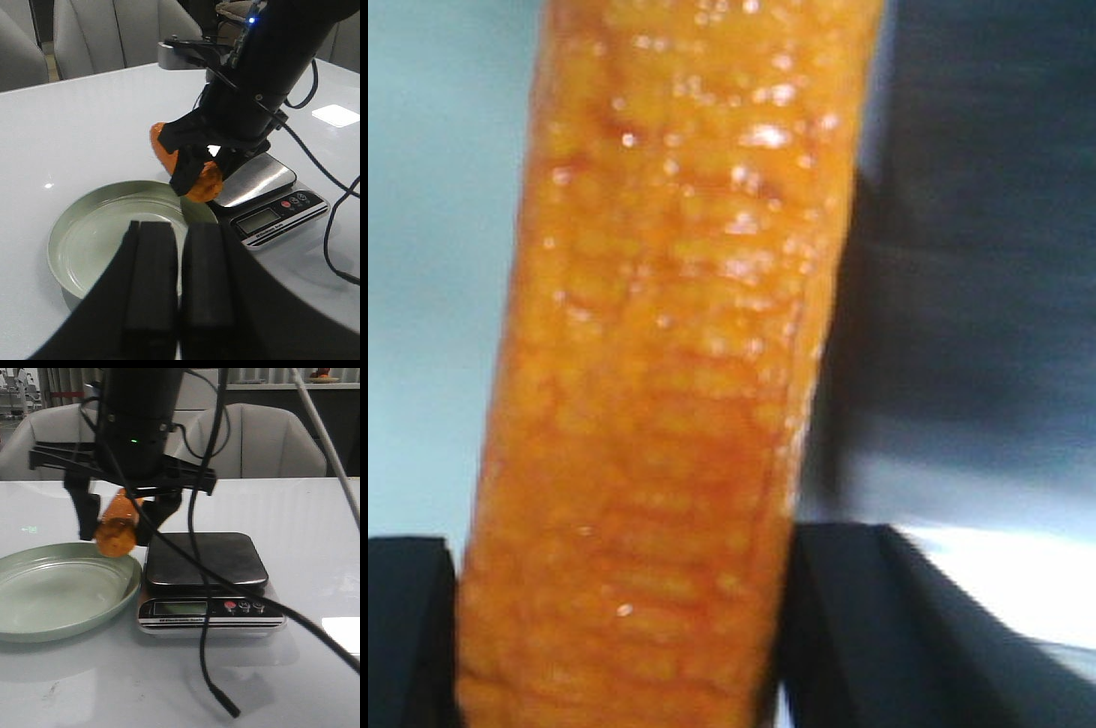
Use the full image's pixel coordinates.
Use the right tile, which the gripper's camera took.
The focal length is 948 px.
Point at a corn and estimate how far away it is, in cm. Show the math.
Location: (680, 350)
Edges: (503, 338), (814, 384)
Size in the image = sqrt((814 - 503)^2 + (384 - 338)^2) = 314 px
Actual size: about 3.3 cm
Distance = focal length * actual size / size in the image = 948 * 3.3 / 314 = 10.0 cm
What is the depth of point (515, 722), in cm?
10.0
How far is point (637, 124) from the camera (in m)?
0.09
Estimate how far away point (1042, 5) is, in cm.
15.4
